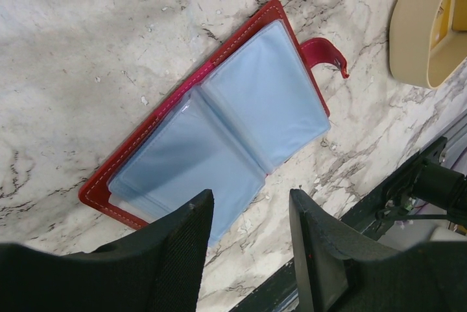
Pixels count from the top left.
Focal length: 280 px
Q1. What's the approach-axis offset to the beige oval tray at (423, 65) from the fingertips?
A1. Approximately 0.149 m

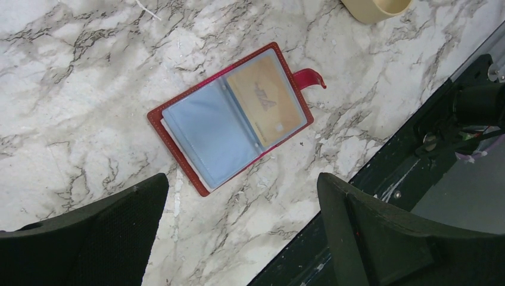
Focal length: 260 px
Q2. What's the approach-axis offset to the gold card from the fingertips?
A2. Approximately 0.147 m

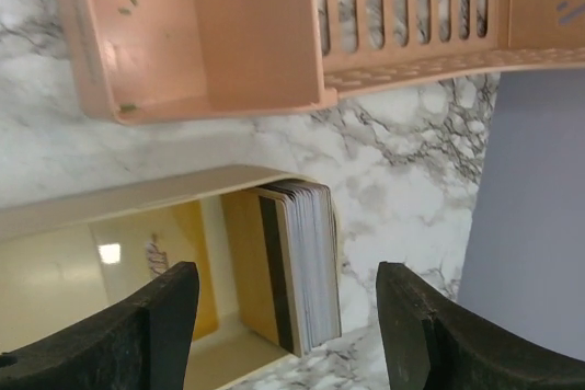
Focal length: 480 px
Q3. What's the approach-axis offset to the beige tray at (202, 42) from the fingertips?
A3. Approximately 0.129 m

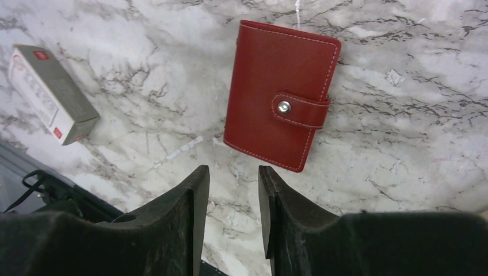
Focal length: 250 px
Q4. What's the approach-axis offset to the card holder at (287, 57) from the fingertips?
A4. Approximately 0.073 m

